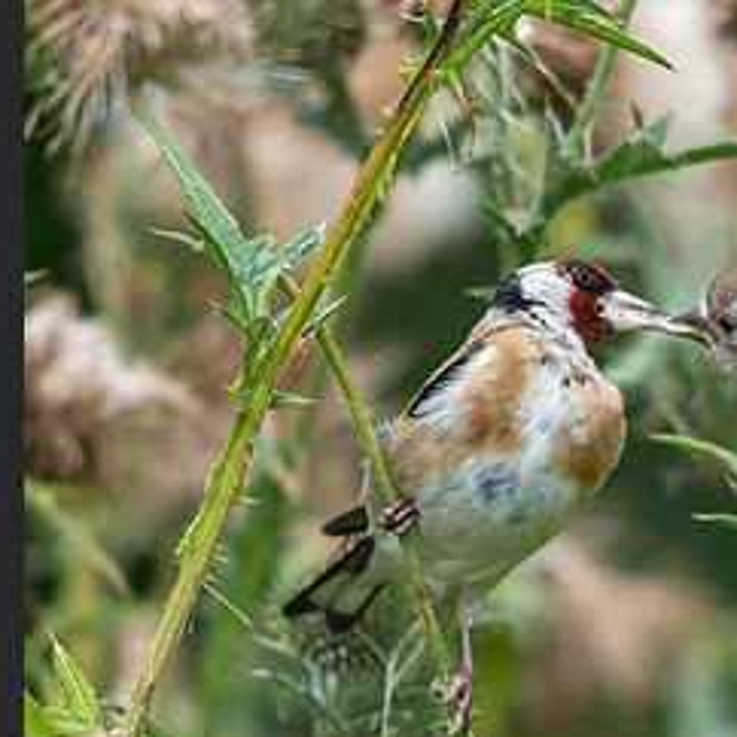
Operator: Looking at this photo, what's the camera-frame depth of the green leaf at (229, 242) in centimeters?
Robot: 54.7 centimeters
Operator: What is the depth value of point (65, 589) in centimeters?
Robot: 75.9 centimeters
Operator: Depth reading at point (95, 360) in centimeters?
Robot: 72.0 centimeters
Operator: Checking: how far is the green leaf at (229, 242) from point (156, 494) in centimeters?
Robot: 21.9 centimeters
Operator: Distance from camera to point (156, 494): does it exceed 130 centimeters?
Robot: no
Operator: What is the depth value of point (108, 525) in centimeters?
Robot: 75.6 centimeters
